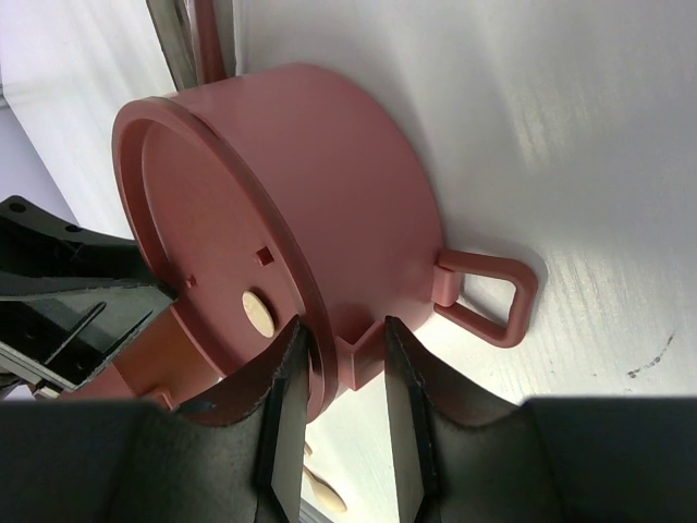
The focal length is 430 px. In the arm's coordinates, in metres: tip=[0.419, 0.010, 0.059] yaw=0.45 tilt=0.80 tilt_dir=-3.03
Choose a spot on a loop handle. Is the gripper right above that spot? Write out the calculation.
Loop handle: pixel (490, 294)
Where the gripper would land: (434, 259)
Gap right in the picture ≈ 0.027 m
Gap up in the picture ≈ -0.003 m
Picture right, in the arm's axes = (cos(yaw), sin(yaw)) = (cos(0.45), sin(0.45)) = (0.900, 0.435)
Picture up, in the arm's axes = (-sin(yaw), cos(yaw)) = (-0.435, 0.900)
Move = gap right × picture right + gap up × picture up = 0.027 × (0.900, 0.435) + (-0.003) × (-0.435, 0.900) = (0.026, 0.009) m
Goal = tip + move = (0.419, 0.010) + (0.026, 0.009) = (0.445, 0.019) m
Length of the move = √(0.026² + 0.009²) = 0.028 m
Lined up (within 0.02 m)? 0.028 ≥ 0.02, so no
